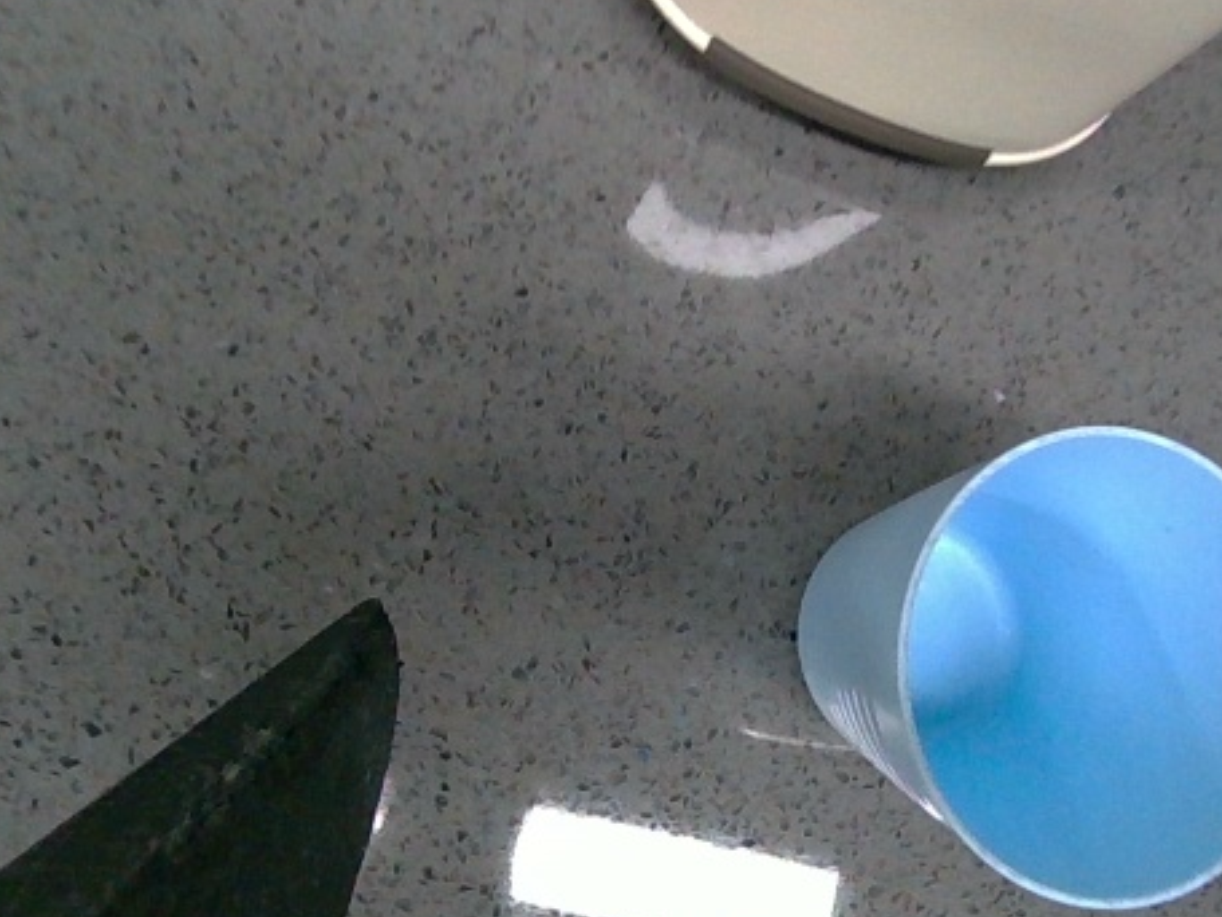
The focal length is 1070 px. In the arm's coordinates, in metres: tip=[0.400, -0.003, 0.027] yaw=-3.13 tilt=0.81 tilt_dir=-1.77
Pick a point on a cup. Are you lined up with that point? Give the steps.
Cup: at (1054, 639)
Going straight down, the gripper lands at: (628, 700)
Offset right in the picture ~ 0.091 m
Offset up in the picture ~ 0.015 m
Picture right, in the arm's axes = (cos(yaw), sin(yaw)) = (cos(-3.13), sin(-3.13)) = (-1.000, -0.012)
Picture up, in the arm's axes = (-sin(yaw), cos(yaw)) = (0.012, -1.000)
Move = offset right * picture right + offset up * picture up = 0.091 * (-1.000, -0.012) + 0.015 * (0.012, -1.000) = (-0.091, -0.016) m
New position = tip + move = (0.400, -0.003) + (-0.091, -0.016) = (0.309, -0.019) m
Length of the move = sqrt((-0.091)**2 + (-0.016)**2) = 0.092 m
Lined up (within 0.02 m)? 0.092 >= 0.02, so no
